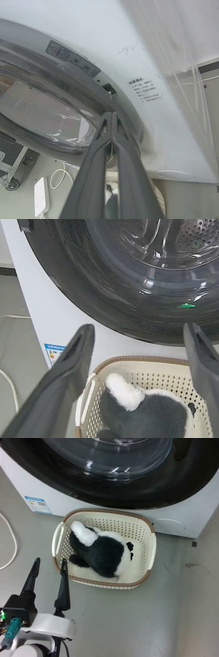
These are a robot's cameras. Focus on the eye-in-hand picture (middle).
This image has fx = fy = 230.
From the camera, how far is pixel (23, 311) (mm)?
roughly 974mm
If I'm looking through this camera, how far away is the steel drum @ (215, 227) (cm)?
roughly 34.9cm
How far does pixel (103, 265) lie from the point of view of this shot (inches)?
roughly 16.1in
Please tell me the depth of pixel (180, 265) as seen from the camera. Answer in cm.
roughly 40.5cm
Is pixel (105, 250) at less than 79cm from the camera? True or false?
true
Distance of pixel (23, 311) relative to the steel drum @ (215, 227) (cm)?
roughly 82.2cm
